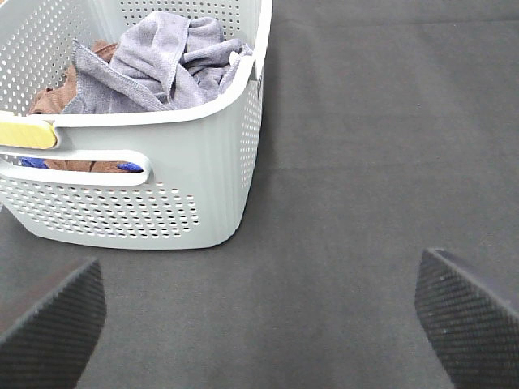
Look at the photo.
Input: wrist cam says up or down from the gripper's centerline for the crumpled lavender-grey towel at column 162, row 61?
A. down B. up
Output: B.
Input: Tell me how much farther the gripper must advance to line up with the crumpled lavender-grey towel at column 162, row 61.
A. 37.8 cm B. 74.7 cm C. 19.2 cm D. 147.4 cm
Output: A.
Input: Which way is the crumpled lavender-grey towel at column 162, row 61 from the fingertips, left or right, and how far?
A. 10.4 cm right B. 10.4 cm left
Output: B.
